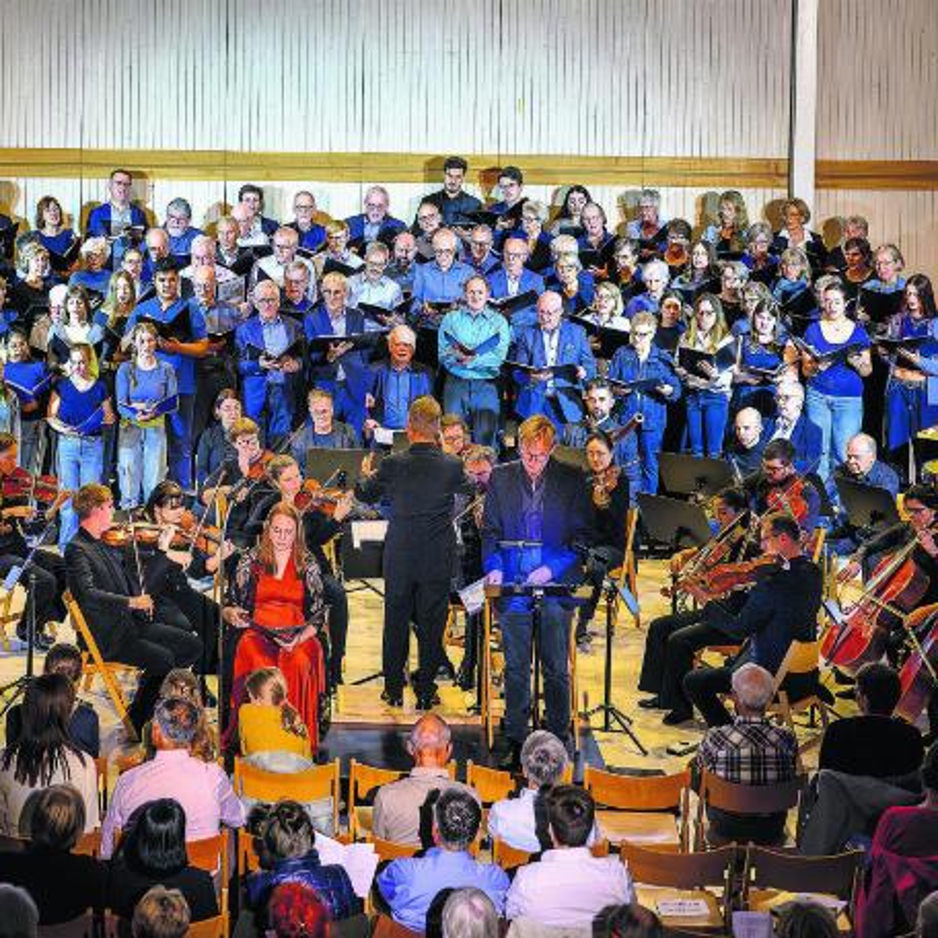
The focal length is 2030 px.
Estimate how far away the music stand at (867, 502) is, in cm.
991.4
